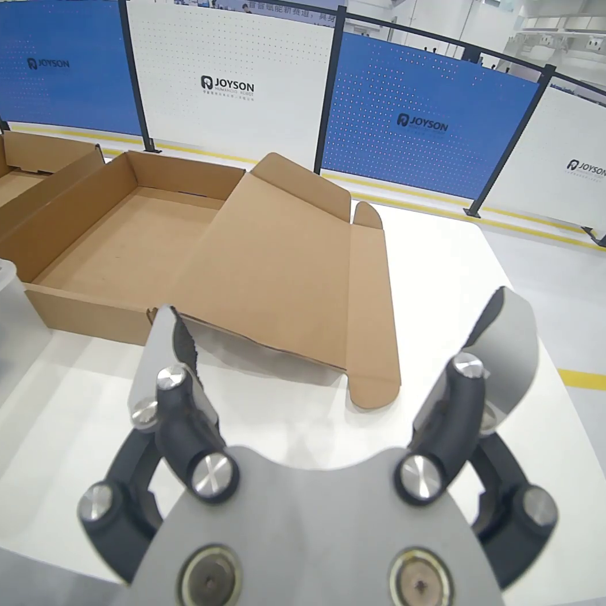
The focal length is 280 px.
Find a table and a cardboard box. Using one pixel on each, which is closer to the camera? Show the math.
Table: at (69, 400), depth ≈ 24.3 cm
Cardboard box: at (298, 274), depth ≈ 36.3 cm
Compare the depths: 24.3 < 36.3
Closer to the camera: table
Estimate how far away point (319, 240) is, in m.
0.433
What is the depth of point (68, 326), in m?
0.281
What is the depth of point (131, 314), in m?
0.253
